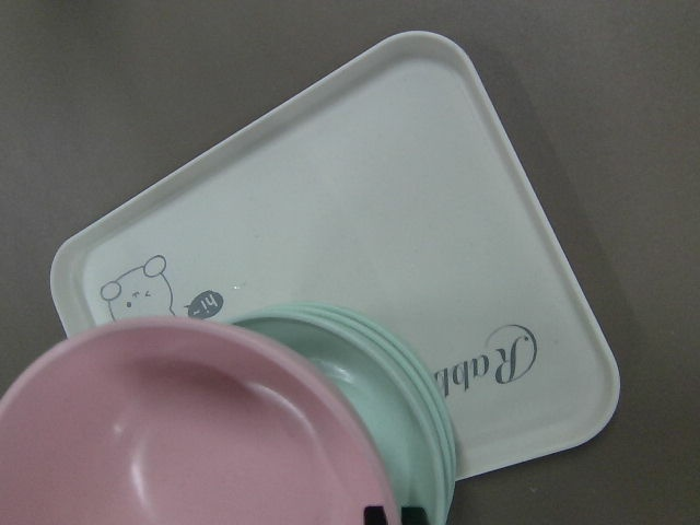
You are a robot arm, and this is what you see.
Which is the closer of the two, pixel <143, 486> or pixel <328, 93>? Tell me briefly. The closer one is pixel <143, 486>.
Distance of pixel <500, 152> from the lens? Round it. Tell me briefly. The camera is 10 inches from pixel <500, 152>.
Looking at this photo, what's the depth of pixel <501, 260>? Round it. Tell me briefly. Around 10 inches.
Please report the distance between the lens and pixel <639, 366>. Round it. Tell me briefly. 9 inches or so.
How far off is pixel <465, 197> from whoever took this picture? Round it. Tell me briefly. Pixel <465, 197> sits about 10 inches away.
